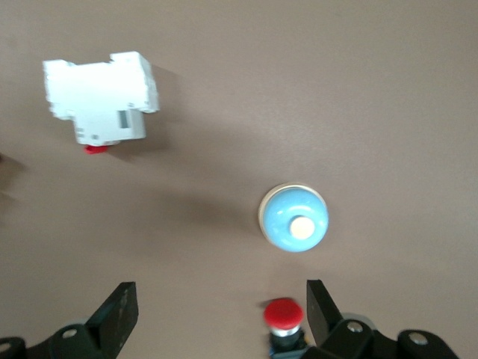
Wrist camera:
Along the gripper's pointing direction, the bell at column 293, row 218 lies ahead of the fingertips by 83 mm.
To center the red push button at column 284, row 314 on the tool axis, the gripper moves 54 mm right and 79 mm down.
The remaining forward travel before the fingers are even with the red push button at column 284, row 314 is 100 mm.
The alignment correction needed for the bell at column 293, row 218 in the gripper's frame is 56 mm right and 19 mm up.
